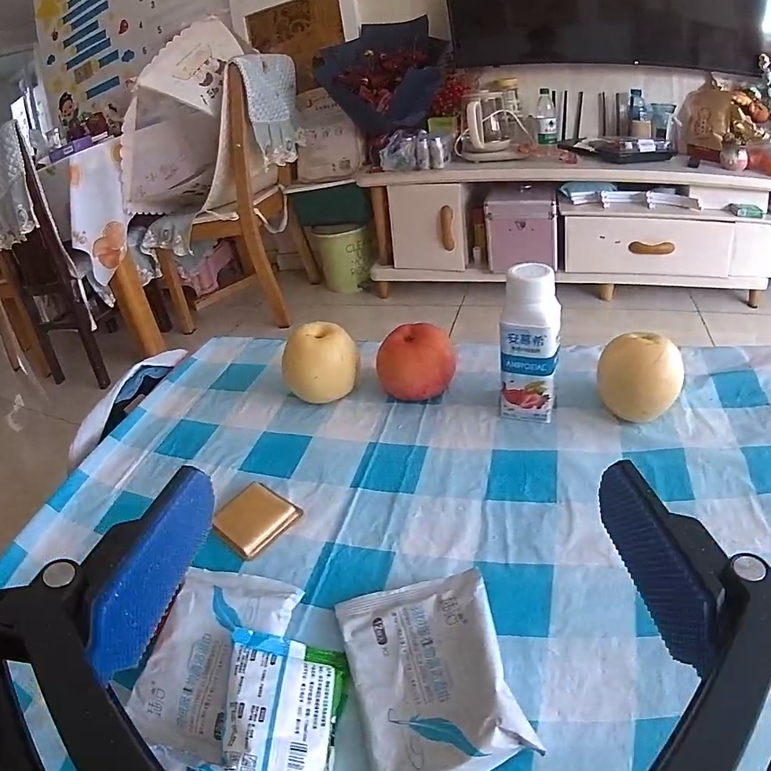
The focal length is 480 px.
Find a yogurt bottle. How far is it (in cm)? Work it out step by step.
Pixel: (531, 313)
Edges: (500, 339), (558, 344)
Size in the image = √((558 - 500)² + (344 - 339)²) = 58 px
Actual size ≈ 4.9 cm
Distance = focal length · actual size / size in the image = 480 · 4.9 / 58 = 40.6 cm
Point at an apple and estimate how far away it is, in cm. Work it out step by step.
Pixel: (417, 355)
Edges: (376, 362), (456, 362)
Size in the image = 456 - 376 = 80 px
Actual size ≈ 7.6 cm
Distance = focal length · actual size / size in the image = 480 · 7.6 / 80 = 45.6 cm
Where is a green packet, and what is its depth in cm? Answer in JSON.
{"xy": [287, 688], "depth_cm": 21.1}
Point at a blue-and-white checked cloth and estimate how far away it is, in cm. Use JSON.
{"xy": [448, 496], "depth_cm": 36.4}
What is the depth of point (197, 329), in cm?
172.9
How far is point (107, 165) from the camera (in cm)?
120.9
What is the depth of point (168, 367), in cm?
59.4
